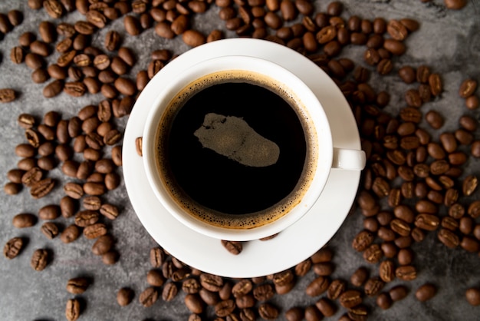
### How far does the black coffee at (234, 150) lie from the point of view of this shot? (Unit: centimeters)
32.7

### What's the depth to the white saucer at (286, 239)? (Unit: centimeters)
34.7

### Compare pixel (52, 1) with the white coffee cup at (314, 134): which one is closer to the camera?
white coffee cup at (314, 134)

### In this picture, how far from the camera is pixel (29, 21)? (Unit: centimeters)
40.6

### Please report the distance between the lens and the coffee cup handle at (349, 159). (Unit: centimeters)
30.5

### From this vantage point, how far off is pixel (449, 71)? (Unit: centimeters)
39.6

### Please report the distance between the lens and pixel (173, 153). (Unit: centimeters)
32.9

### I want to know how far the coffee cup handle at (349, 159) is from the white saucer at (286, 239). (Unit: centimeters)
6.7

